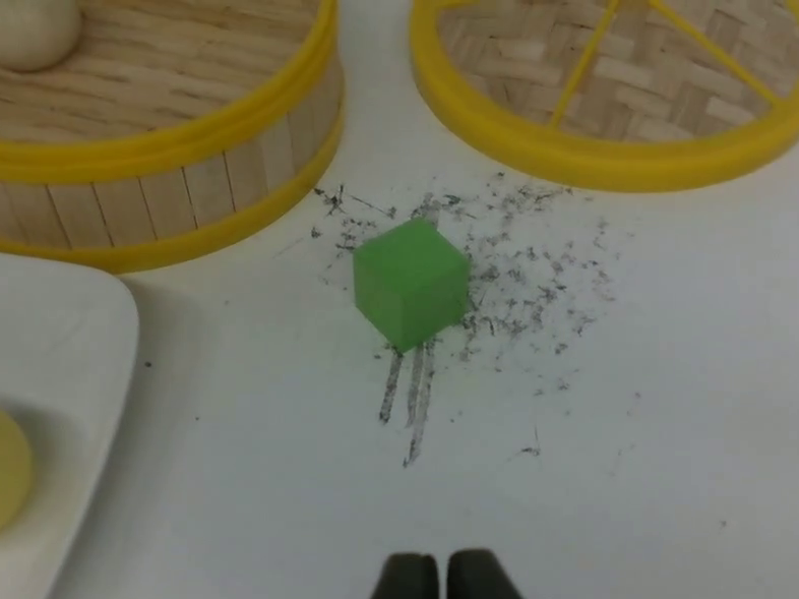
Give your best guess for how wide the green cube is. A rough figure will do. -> 50 millimetres
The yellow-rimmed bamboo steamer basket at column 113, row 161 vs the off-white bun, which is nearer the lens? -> the yellow-rimmed bamboo steamer basket
